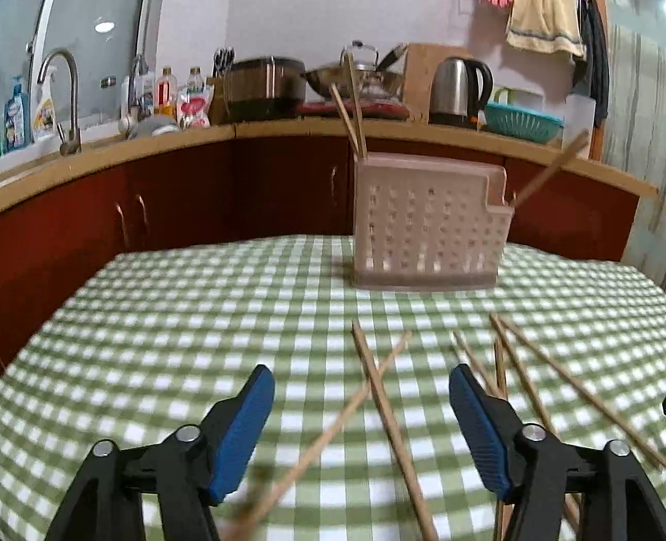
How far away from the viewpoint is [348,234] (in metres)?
0.82

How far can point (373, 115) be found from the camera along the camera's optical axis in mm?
790

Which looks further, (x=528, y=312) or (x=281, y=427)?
(x=528, y=312)

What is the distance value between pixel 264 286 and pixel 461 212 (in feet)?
0.77

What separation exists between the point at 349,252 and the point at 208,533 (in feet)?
1.38

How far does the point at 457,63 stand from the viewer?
2.308ft

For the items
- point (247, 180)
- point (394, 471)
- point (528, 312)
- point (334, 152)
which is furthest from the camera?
point (247, 180)

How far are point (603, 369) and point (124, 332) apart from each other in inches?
19.47

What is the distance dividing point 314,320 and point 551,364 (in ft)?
0.77

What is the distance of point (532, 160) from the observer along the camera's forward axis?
551 mm

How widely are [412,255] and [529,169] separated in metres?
0.47

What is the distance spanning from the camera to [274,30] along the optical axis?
1159 millimetres

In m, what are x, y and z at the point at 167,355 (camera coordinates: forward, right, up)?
(0.253, -0.152, -0.074)

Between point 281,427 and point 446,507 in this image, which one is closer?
point 446,507

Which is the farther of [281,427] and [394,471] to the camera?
[281,427]

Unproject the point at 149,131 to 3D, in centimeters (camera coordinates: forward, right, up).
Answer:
(73.7, -53.3, 40.4)

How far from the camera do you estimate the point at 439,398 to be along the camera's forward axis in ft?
0.70

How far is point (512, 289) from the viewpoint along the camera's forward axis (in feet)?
1.18

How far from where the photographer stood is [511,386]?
21.6cm

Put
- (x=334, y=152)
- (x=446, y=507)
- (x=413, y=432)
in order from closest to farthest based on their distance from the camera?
1. (x=446, y=507)
2. (x=413, y=432)
3. (x=334, y=152)

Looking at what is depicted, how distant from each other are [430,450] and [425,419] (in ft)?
0.09

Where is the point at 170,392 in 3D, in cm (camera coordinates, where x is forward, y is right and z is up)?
(21.4, -13.1, -9.3)

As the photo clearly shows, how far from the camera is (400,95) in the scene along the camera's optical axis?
1.05 meters
